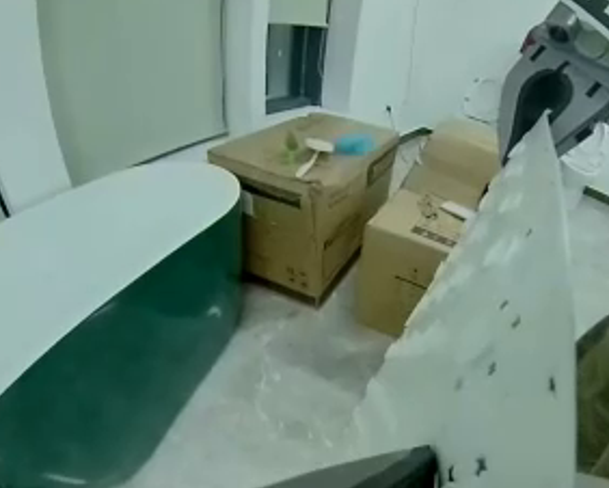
<question>What's the camera's distance to point (188,59)?</question>
<answer>about 1.55 m</answer>
<question>Estimate depth: point (445,173).</question>
<answer>about 1.29 m</answer>
<question>Depth-wise, point (603,275) or point (582,31): which comes first?</question>
<answer>point (582,31)</answer>
